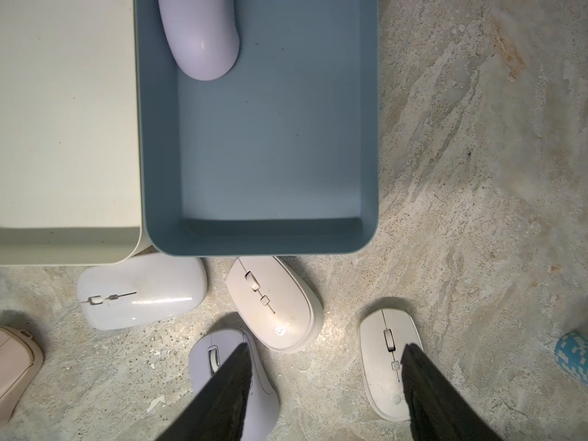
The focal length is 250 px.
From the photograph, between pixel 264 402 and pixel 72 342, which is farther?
pixel 72 342

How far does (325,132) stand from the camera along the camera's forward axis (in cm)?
23.5

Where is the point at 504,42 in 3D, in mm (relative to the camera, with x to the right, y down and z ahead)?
(206, -163, 219)

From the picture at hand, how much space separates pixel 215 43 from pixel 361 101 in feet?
0.438

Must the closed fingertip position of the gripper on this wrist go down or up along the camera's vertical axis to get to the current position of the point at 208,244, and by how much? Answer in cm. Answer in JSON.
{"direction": "up", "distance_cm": 3.1}

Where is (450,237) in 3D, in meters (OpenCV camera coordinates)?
(0.156, 0.016, 0.231)

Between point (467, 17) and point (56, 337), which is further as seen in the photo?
point (56, 337)

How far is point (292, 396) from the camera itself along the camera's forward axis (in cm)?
25.2

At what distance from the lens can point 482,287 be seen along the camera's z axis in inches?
9.11

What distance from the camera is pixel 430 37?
22.3 centimetres

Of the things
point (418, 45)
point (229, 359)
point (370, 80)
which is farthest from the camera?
point (418, 45)

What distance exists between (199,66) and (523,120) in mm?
311

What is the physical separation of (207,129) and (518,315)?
354 mm

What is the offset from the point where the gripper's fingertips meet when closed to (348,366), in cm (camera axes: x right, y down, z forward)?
(4.5, 8.7, 15.1)

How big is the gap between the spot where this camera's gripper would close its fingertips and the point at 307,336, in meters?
0.132

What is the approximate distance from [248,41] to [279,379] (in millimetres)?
306

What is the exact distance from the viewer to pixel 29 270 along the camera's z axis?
267 millimetres

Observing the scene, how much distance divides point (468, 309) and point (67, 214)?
400 mm

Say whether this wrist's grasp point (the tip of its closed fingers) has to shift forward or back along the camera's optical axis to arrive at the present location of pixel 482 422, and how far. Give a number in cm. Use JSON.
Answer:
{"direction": "back", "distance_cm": 3.5}

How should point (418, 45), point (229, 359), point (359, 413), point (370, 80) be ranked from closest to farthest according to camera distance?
point (229, 359) → point (370, 80) → point (418, 45) → point (359, 413)

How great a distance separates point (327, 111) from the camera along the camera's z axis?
234 millimetres

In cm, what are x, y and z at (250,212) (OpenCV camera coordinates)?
(-4.0, -0.8, 24.5)

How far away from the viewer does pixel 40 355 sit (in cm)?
26.5

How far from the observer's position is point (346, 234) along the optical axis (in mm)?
224

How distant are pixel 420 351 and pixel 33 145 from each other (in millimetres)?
352

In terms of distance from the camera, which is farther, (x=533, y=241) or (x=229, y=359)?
(x=533, y=241)

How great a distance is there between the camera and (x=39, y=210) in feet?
0.859
